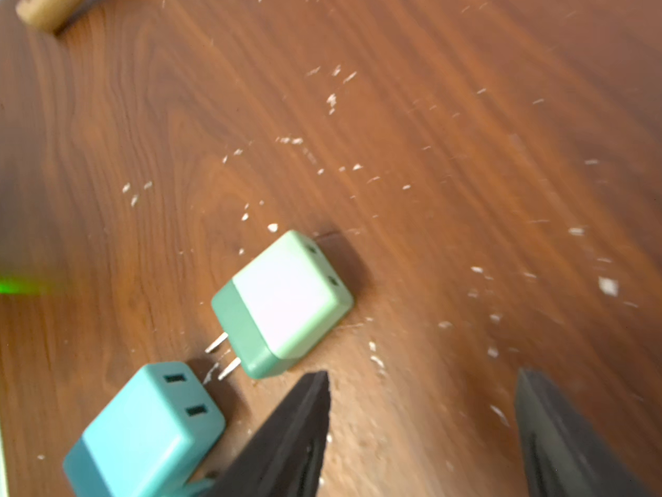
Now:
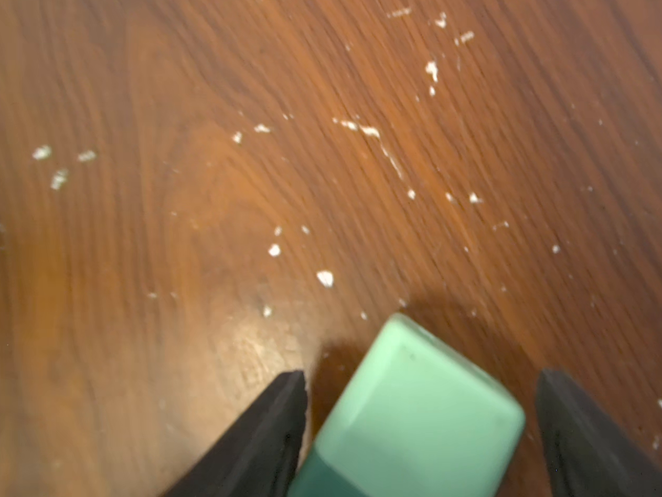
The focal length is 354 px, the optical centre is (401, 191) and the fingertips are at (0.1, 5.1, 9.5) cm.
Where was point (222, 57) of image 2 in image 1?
[216, 118]
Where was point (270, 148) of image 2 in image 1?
[242, 161]
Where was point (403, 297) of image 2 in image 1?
[316, 230]
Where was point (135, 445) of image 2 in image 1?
[172, 335]
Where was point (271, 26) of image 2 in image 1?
[242, 95]
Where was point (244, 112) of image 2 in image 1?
[228, 144]
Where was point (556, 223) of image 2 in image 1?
[406, 171]
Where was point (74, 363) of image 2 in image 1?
[141, 296]
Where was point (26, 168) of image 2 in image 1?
[118, 197]
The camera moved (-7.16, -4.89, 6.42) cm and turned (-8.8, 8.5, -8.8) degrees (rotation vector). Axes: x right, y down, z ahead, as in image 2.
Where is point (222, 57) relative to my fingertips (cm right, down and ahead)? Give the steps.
In image 1: (216, 118)
Lens distortion: small
Corrected for the turn = (216, 118) rotated by (8.8, -8.5, 8.8) degrees = (151, 12)
Shift in x = 151 - 222 = -71 px
Pixels from centre = 151 - 401 = -250 px
Depth = (focal length × move right - pixels from centre × move ahead) / shift = (354 × (-7.16) - (-250) × 6.42) / (-71) = (-2534.64 - (-1605)) / (-71) = -929.64 / (-71) = 13.1 cm
Right of the camera ≈ -6.7 cm
Down from the camera ≈ -4.6 cm
From the fingertips = (right, down, depth) - fingertips = (-6.7, -4.6, 13.1) - (0.1, 5.1, 9.5) = (-6.8, -9.7, 3.6) cm
Between the fingers? no
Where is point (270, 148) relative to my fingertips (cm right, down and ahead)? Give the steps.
In image 1: (242, 161)
Lens distortion: small
Corrected for the turn = (242, 161) rotated by (8.8, -8.5, 8.8) degrees = (179, 69)
Shift in x = 179 - 270 = -91 px
Pixels from centre = 179 - 401 = -222 px
Depth = (focal length × move right - pixels from centre × move ahead) / shift = (354 × (-7.16) - (-222) × 6.42) / (-91) = (-2534.64 - (-1425.24)) / (-91) = -1109.4 / (-91) = 12.2 cm
Right of the camera = (x - centre x) × depth / focal length = (270 - 401) × 12.2 / 354 = -4.5 cm
Down from the camera = (y - centre y) × depth / focal length = (148 - 191) × 12.2 / 354 = -1.5 cm
From the fingertips = (right, down, depth) - fingertips = (-4.5, -1.5, 12.2) - (0.1, 5.1, 9.5) = (-4.6, -6.6, 2.7) cm
Between the fingers? no
